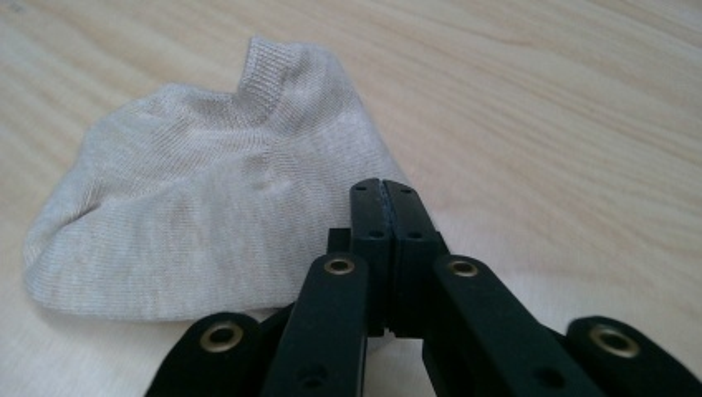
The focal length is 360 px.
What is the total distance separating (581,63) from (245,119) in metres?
0.155

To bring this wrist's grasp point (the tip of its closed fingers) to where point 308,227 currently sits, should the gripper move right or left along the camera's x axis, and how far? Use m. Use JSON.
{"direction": "left", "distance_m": 0.020}

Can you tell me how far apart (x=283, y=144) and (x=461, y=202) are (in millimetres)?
63

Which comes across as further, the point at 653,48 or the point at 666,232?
the point at 653,48

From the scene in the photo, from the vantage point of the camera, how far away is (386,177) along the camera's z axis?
0.105 meters

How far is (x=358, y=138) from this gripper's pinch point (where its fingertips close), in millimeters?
26

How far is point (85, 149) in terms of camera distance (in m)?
0.105

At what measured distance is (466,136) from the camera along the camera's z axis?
13.8 centimetres

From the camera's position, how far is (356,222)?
80 millimetres

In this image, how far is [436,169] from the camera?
0.425ft

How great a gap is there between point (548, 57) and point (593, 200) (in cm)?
7.5

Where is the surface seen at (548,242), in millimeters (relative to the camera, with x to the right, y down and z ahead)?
(67, 15, 122)

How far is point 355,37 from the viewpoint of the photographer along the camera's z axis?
0.157 m

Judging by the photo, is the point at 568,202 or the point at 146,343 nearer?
the point at 146,343

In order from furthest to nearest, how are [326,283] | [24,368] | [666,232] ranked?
[666,232]
[24,368]
[326,283]

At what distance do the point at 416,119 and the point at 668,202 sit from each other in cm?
10.0

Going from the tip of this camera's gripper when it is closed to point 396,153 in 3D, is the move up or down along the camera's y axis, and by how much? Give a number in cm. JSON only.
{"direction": "up", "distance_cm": 2.3}

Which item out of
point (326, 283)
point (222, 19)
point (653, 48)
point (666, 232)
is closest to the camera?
point (326, 283)

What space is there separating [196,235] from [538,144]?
0.417 ft

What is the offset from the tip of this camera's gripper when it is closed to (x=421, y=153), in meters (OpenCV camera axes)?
(0.017, -0.023, 0.020)

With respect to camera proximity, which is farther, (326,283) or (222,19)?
(222,19)

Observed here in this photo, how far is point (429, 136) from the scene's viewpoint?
136 mm

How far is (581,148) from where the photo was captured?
0.143m

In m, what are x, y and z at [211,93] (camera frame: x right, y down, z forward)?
(-0.043, -0.032, 0.111)

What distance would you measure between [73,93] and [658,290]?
0.212 metres

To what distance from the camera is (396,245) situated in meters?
0.077

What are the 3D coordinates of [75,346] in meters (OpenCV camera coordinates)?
(-0.071, 0.038, 0.092)
